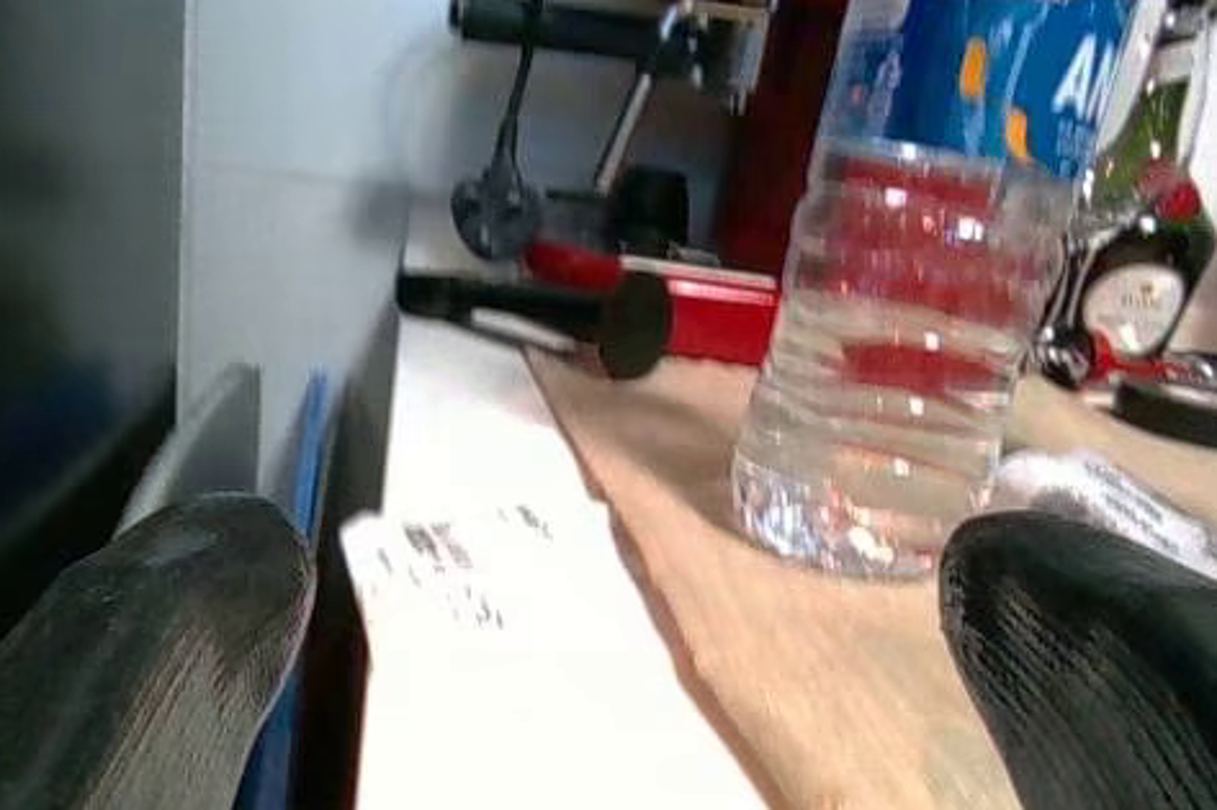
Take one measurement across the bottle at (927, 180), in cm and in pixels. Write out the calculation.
Actual size ≈ 5.9 cm
Opposite edges: (814, 152), (1074, 218)
Size in the image = √((1074 - 814)² + (218 - 152)²) = 268 px
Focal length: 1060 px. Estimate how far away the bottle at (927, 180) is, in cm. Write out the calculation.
Distance from the camera = focal length × actual size / size in the image = 1060 × 5.9 / 268 = 23.3 cm
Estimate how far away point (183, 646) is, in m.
0.072
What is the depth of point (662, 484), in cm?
30.9
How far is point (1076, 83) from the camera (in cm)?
22.1
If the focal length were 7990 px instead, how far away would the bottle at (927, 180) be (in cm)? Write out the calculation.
Distance from the camera = focal length × actual size / size in the image = 7990 × 5.9 / 268 = 175.9 cm
